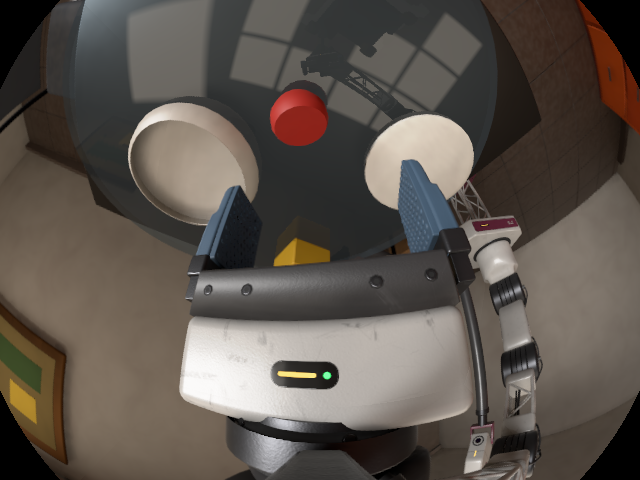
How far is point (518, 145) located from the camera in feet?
3.094

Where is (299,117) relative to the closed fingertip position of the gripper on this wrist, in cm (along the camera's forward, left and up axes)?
(14.4, 3.1, 14.9)

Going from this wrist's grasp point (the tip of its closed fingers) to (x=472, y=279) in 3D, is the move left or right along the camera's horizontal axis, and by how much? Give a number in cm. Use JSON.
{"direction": "right", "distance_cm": 5.3}

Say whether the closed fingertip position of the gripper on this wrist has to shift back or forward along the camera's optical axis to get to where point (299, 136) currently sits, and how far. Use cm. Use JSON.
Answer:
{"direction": "forward", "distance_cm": 17.9}

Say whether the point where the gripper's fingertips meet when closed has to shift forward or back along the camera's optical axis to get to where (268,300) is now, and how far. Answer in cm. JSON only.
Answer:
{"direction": "back", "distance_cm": 6.3}

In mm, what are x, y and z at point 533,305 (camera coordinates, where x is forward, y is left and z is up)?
(1628, -2697, -827)

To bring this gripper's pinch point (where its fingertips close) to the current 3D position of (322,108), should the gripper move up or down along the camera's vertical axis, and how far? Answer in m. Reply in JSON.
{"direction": "up", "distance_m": 0.164}

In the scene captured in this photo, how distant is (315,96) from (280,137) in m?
0.084

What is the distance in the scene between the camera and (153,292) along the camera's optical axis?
1182 mm

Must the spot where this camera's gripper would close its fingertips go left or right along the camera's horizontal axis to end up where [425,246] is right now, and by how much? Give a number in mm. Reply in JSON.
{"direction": "right", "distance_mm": 44}

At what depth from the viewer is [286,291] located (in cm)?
6.6

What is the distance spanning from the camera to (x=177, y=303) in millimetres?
1263

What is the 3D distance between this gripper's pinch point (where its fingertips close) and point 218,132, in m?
0.295

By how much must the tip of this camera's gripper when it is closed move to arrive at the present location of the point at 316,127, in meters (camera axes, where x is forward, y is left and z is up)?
(0.167, 0.007, 0.144)

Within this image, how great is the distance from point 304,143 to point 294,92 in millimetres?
88

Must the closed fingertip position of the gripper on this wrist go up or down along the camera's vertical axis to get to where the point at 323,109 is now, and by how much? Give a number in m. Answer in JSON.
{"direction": "up", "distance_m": 0.163}

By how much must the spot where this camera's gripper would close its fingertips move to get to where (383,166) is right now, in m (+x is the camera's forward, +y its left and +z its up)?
(0.274, -0.127, 0.121)

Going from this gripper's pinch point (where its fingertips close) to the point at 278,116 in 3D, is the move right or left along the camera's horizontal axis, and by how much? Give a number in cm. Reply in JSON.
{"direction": "left", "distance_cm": 6.1}

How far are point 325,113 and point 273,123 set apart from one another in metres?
0.078

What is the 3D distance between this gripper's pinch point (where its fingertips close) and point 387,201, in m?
0.395
